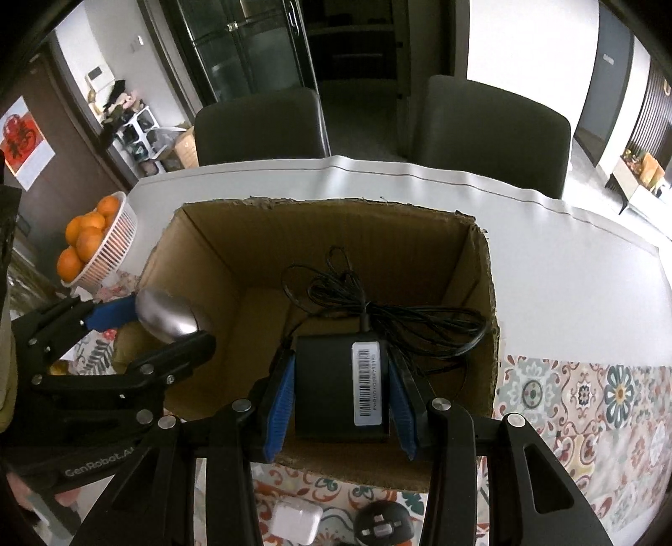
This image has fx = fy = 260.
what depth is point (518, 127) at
37.7 cm
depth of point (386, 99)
189.4 cm
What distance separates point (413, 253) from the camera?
17.0 cm
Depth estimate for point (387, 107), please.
181.2 cm
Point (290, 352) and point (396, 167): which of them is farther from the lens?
point (396, 167)
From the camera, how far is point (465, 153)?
47.1 cm
